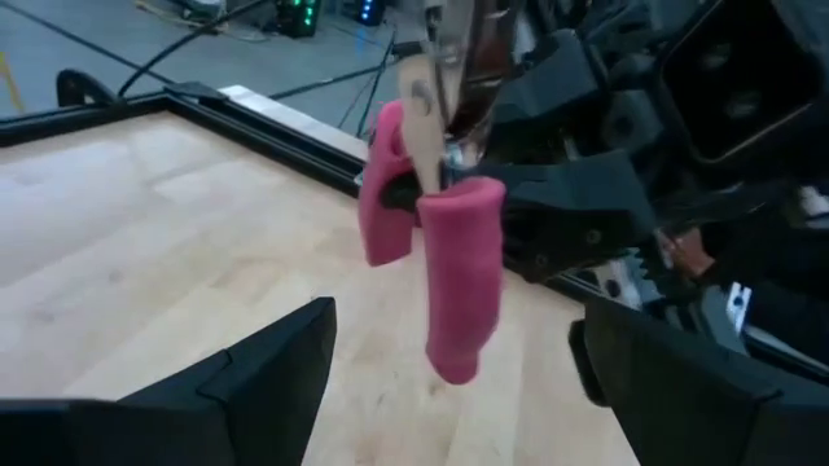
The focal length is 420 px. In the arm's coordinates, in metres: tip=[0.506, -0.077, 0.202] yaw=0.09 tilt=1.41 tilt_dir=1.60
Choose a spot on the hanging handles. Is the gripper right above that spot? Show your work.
Hanging handles: at (461, 285)
Where the gripper would land: (456, 310)
Error right in the image ≈ -0.002 m
Error up in the image ≈ -0.001 m
Image right, in the arm's axes = (cos(yaw), sin(yaw)) = (cos(0.09), sin(0.09)) = (0.996, 0.090)
Image up, in the arm's axes = (-sin(yaw), cos(yaw)) = (-0.090, 0.996)
Move = error right · image right + error up · image up = -0.002 · (0.996, 0.090) + (-0.001) · (-0.090, 0.996) = (-0.002, -0.001) m
New position = tip + move = (0.506, -0.077) + (-0.002, -0.001) = (0.504, -0.078) m
Distance to move = √((-0.002)² + (-0.001)²) = 0.002 m
Lined up (within 0.02 m)? 0.002 < 0.02, so yes
